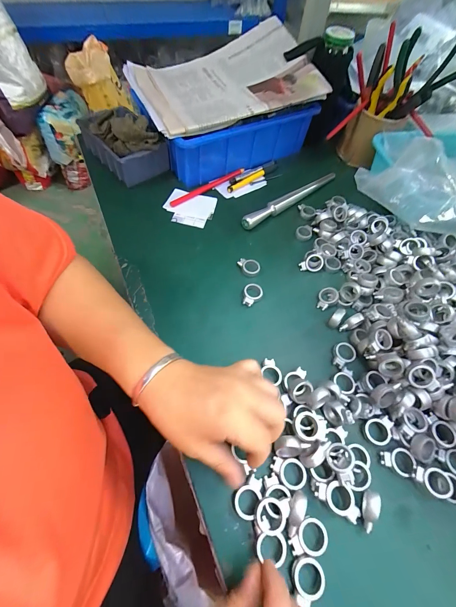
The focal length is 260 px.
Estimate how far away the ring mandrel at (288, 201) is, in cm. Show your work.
Edge pixels: (242, 226), (335, 175)
Real size parallel to the image plane ≈ 18.2 cm
Apparent size = √((335 - 242)² + (226 - 175)²) = 106 px
Distance from the camera = focal length · real size / apparent size = 260 · 18.2 / 106 = 44.6 cm
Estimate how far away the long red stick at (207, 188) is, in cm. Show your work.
Edge pixels: (170, 206), (243, 169)
Real size parallel to the image plane ≈ 14.2 cm
Apparent size = √((243 - 170)² + (206 - 169)²) = 82 px
Distance from the camera = focal length · real size / apparent size = 260 · 14.2 / 82 = 45.0 cm
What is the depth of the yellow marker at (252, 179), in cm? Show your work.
Edge pixels: (227, 188), (277, 165)
Real size parallel to the image plane ≈ 10.1 cm
Apparent size = √((277 - 227)² + (188 - 165)²) = 55 px
Distance from the camera = focal length · real size / apparent size = 260 · 10.1 / 55 = 47.7 cm
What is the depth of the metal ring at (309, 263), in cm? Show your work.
Edge pixels: (298, 264), (324, 264)
Real size parallel to the image plane ≈ 3.7 cm
Apparent size = 324 - 298 = 26 px
Distance from the camera = focal length · real size / apparent size = 260 · 3.7 / 26 = 37.0 cm
